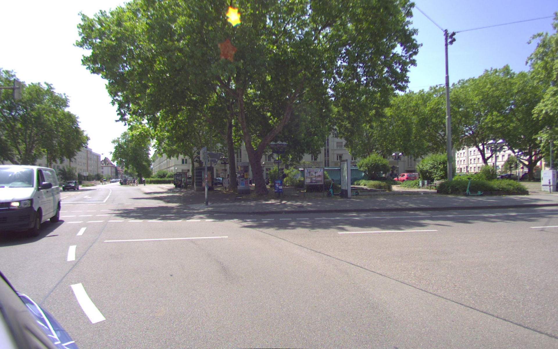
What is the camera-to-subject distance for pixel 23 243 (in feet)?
23.7

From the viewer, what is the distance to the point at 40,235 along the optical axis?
27.0 ft

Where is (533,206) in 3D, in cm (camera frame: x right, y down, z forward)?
(1288, 159, 1443)

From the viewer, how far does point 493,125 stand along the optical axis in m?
44.6

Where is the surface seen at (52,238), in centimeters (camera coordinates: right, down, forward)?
(-596, 170, 778)

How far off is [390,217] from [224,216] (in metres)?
7.33

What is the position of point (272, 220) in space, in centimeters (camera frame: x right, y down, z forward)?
(-10, 183, 1169)

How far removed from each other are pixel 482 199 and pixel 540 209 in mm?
3632

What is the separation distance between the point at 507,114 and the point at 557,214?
43.2 m

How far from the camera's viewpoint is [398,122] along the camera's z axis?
45.3m

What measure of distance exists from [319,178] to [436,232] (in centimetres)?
1196

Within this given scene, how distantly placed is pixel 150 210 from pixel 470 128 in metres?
61.6

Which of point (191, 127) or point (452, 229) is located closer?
point (452, 229)

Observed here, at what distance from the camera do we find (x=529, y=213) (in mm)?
12596

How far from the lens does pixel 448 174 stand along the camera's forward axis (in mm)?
25992

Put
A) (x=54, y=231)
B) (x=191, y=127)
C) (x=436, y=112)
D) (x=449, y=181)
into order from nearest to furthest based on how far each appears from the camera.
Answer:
(x=54, y=231), (x=449, y=181), (x=191, y=127), (x=436, y=112)

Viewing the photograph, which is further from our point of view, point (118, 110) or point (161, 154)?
point (161, 154)

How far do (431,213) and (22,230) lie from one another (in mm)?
15139

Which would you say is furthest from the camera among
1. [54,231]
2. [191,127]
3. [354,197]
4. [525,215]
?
[191,127]

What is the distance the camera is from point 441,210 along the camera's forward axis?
541 inches

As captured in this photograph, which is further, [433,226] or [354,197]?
[354,197]

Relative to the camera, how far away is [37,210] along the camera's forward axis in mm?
7879

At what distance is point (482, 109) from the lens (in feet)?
155
